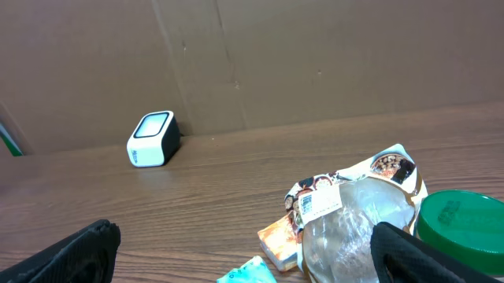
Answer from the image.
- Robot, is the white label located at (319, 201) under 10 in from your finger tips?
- Yes
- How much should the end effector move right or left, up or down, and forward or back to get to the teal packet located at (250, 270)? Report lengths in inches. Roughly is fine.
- 0 in to the right, 6 in down and 4 in forward
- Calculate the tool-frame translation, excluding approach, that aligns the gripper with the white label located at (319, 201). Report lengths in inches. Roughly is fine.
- 3 in to the right and 4 in down
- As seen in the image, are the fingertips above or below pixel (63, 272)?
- Above
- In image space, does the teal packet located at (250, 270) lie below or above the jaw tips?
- Below
